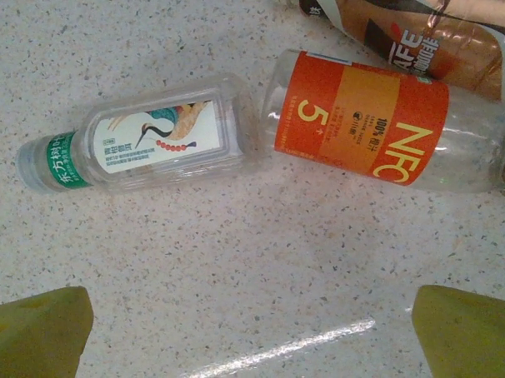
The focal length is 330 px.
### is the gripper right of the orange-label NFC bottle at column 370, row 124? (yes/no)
No.

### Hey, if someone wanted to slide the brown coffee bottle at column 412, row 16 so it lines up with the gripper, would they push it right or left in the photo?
Left.

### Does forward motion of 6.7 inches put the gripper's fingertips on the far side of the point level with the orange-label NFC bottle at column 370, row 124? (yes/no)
Yes.

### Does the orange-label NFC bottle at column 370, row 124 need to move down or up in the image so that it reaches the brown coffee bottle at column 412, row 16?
Up.

